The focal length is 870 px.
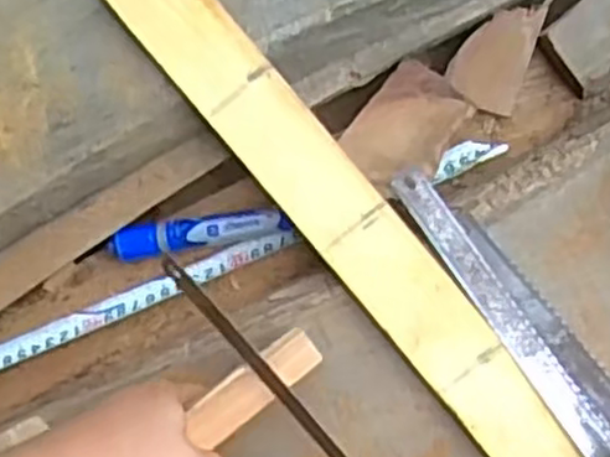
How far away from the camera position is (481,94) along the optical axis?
504 mm

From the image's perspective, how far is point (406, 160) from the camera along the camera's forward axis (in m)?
0.50

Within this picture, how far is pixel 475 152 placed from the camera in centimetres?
51.1

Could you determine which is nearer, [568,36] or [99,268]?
[568,36]

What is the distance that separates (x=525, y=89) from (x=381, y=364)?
7.20 inches

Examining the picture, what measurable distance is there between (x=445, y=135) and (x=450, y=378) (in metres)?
0.14

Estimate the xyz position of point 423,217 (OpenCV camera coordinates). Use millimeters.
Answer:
(65, -6, 474)

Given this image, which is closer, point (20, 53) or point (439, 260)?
point (439, 260)

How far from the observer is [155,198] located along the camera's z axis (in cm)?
53.1

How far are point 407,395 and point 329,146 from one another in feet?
0.48

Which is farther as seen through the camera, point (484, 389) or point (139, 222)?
point (139, 222)

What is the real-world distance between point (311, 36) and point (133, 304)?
197 millimetres

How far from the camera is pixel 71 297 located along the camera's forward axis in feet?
1.82

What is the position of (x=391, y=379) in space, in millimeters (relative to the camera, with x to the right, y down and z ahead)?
(49, 86, 487)

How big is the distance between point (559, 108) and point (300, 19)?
6.24 inches

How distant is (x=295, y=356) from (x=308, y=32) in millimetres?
179

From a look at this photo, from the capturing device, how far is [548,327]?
46.6 cm

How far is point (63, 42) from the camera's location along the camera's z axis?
51.6cm

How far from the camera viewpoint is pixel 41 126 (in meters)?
0.51

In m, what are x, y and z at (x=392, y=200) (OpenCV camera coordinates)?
(0.048, -0.015, 0.476)

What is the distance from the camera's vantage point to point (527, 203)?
0.47 metres
